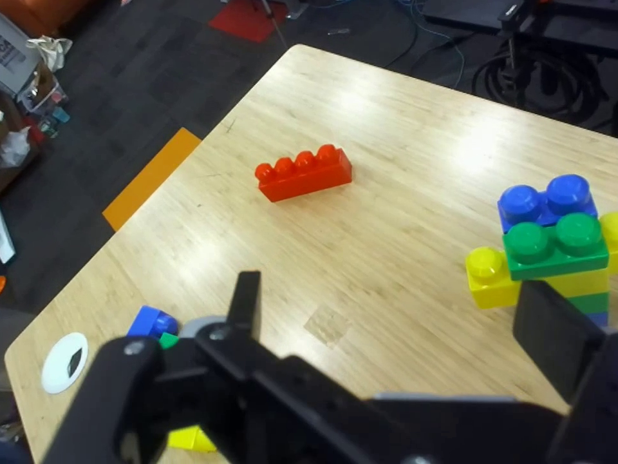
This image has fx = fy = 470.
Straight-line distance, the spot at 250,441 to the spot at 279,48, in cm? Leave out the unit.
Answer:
270.7
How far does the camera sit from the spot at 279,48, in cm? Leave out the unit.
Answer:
258.8
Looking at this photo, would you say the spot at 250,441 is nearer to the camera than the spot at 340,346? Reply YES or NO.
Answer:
YES
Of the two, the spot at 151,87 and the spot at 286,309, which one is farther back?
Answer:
spot at 151,87
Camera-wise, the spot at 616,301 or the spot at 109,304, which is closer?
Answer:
spot at 616,301
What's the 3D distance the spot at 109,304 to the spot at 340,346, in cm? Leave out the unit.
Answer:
42.2
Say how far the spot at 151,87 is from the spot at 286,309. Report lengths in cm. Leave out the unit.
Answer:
282.4
